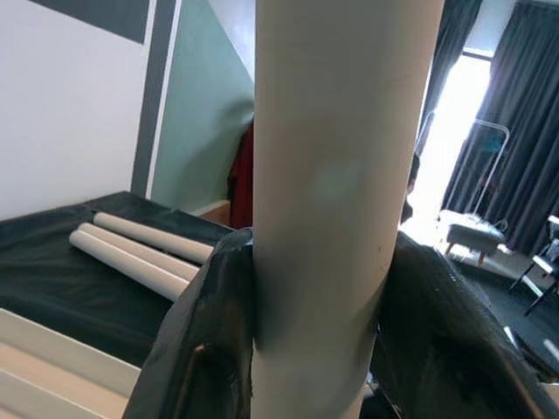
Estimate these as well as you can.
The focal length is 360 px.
Point column 113, row 219 vs point column 281, row 237: how much deeper into the scene is the first (metres)? 0.650 meters
Is point column 259, row 200 or point column 63, row 305 the nearer one? point column 259, row 200
I need to know which of point column 355, row 97 and point column 102, row 143 is farther from the camera. point column 102, row 143
If you measured straight from point column 281, row 237 to point column 102, row 143 with a ruler, what would you get (metres)? 0.847 meters
How far is point column 169, row 264 from where the picture was taken (metres)? 0.575 meters
Distance of point column 355, row 97 relative to point column 169, row 264 (metres)? 0.564 meters
